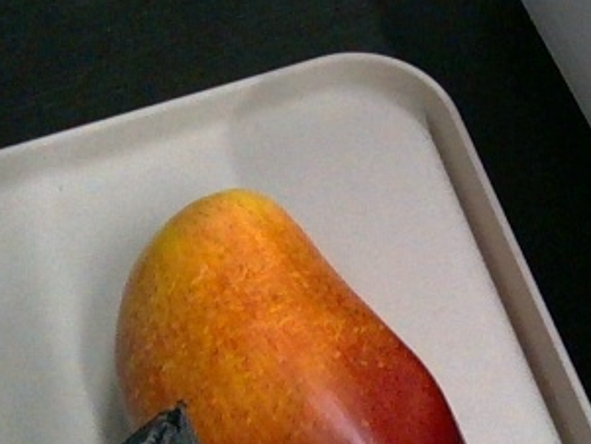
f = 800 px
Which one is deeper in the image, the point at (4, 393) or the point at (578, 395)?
the point at (4, 393)

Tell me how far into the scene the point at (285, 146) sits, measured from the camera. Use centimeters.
around 24.7 cm

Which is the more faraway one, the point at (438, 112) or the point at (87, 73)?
the point at (87, 73)

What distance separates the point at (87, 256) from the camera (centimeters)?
around 24.0 cm

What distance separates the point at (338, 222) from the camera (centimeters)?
around 23.2 cm

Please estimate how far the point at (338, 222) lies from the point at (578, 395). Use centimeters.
around 8.4 cm

